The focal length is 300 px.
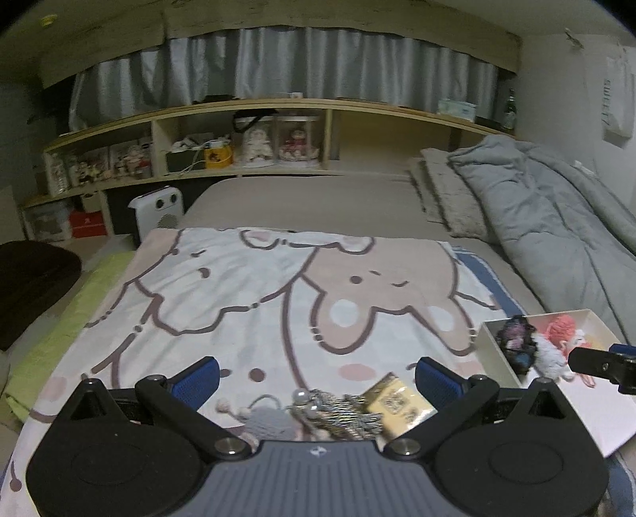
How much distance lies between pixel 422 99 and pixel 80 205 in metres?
1.766

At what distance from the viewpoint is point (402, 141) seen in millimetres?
1222

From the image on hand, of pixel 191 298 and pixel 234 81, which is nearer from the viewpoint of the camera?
pixel 191 298

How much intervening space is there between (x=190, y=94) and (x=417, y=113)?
102.9cm

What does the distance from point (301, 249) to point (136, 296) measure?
33.3 centimetres

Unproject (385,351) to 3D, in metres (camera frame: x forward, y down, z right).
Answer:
(0.398, 0.084, 0.094)

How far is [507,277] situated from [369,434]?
0.569 metres

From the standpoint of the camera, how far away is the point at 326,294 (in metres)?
0.493

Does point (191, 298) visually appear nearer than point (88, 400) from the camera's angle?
No

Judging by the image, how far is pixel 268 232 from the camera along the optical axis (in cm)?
64.2

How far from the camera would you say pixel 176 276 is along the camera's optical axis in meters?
0.491

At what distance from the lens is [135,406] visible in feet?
0.264

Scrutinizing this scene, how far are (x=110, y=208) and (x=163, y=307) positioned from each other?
1064mm

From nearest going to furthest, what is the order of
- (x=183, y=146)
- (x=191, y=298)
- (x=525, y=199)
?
(x=191, y=298), (x=525, y=199), (x=183, y=146)

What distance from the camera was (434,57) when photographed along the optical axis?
101.0 cm

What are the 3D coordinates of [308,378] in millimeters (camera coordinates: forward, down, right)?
(352, 108, -11)

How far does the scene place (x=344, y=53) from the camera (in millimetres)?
1017

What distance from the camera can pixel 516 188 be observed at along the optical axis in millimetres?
671

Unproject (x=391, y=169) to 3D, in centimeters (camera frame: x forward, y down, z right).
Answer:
(119.4, -53.1, 32.2)

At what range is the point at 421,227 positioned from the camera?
0.806 metres

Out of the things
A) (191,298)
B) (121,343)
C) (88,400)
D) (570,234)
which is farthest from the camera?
(570,234)

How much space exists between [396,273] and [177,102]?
1.302 metres
